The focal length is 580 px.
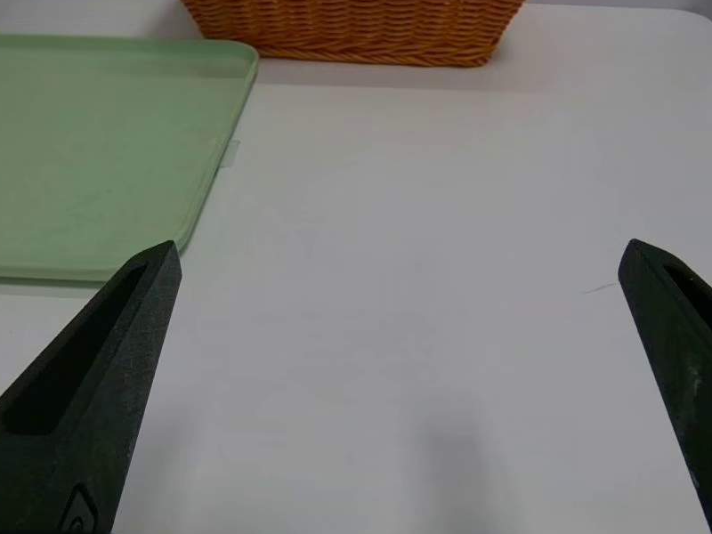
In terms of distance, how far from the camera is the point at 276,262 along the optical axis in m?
0.278

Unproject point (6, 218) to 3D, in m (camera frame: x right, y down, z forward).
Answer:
(-0.182, -0.025, 0.297)

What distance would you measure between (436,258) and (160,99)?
236 millimetres

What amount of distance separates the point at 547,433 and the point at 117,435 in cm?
16.9

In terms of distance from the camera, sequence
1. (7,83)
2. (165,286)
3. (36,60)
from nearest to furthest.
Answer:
(165,286)
(7,83)
(36,60)

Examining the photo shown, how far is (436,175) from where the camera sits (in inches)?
13.32

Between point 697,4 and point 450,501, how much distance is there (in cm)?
58.5

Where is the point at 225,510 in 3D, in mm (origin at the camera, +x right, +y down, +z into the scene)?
(-43, 80, 186)

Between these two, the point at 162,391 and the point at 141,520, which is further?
the point at 162,391

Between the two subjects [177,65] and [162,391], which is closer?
[162,391]

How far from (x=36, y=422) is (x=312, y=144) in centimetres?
30.3

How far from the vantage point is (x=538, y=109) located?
1.330ft

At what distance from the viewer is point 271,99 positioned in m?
0.407

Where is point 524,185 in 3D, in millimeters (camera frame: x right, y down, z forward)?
(96, -46, 332)

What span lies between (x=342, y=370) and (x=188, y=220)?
0.121 meters

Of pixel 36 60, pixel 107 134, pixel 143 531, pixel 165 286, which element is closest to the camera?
pixel 165 286

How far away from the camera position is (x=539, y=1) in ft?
1.884

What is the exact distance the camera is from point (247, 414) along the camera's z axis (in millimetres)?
214

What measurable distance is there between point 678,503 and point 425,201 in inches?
7.32

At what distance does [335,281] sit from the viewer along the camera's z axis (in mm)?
269

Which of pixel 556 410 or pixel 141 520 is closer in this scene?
pixel 141 520

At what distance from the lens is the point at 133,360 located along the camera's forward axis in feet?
0.299

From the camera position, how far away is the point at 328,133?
1.220 feet
